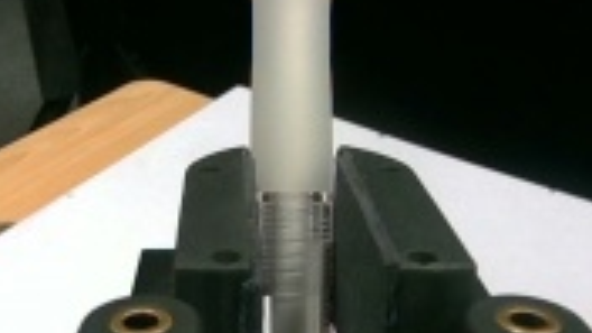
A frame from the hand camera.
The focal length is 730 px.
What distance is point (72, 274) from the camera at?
Approximately 384 mm.
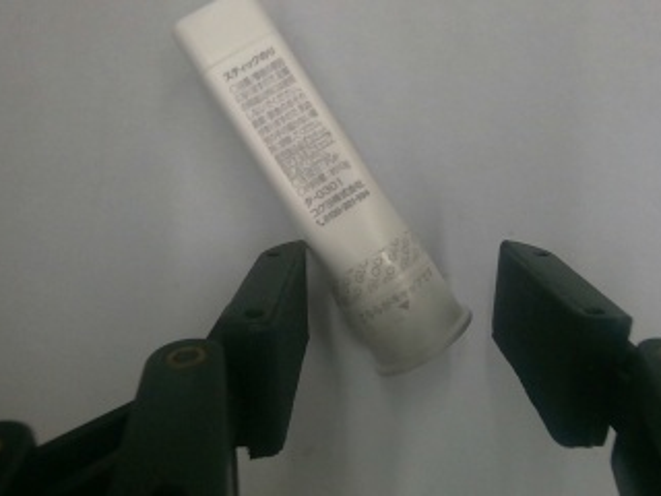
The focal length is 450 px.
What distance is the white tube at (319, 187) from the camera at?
Approximately 96 mm.
